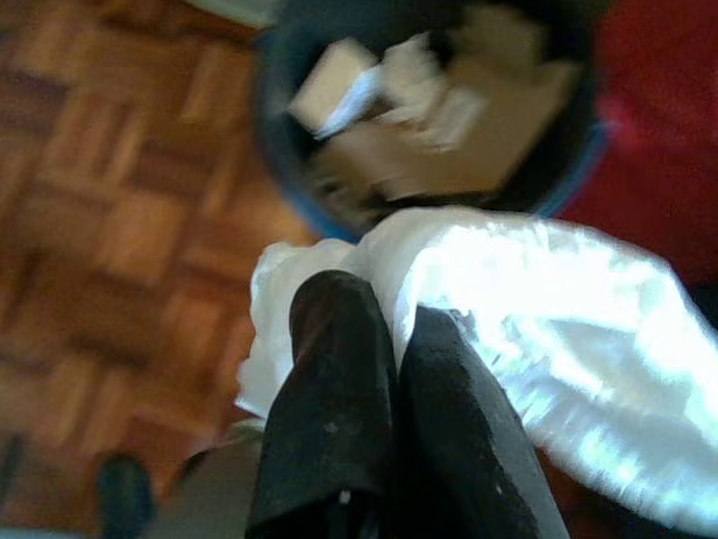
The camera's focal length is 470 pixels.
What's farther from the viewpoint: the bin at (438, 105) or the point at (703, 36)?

the bin at (438, 105)

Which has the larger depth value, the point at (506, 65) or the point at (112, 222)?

the point at (112, 222)

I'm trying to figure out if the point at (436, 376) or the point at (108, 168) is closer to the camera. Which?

the point at (436, 376)

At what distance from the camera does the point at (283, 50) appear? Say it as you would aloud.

forty-five centimetres

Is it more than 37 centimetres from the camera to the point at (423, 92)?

yes

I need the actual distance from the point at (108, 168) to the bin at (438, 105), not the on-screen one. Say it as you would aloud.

fifty-three centimetres

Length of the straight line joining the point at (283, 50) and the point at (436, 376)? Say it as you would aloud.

forty-six centimetres

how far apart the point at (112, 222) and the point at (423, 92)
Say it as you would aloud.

fifty-one centimetres

